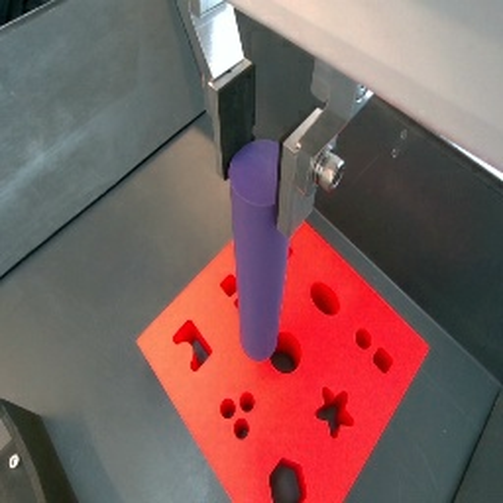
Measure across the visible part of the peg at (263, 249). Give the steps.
True size ≈ 3.1 cm
Edges: (234, 252), (287, 248)
Apparent size = √((287 − 234)² + (252 − 248)²) = 53 px
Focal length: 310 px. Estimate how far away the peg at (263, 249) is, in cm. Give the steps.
Distance = focal length × true size / apparent size = 310 × 3.1 / 53 = 18.1 cm
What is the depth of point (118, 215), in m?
0.47
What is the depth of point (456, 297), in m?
0.35
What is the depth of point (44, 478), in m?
0.28
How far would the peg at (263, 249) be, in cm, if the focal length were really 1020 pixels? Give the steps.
Distance = focal length × true size / apparent size = 1020 × 3.1 / 53 = 59.7 cm
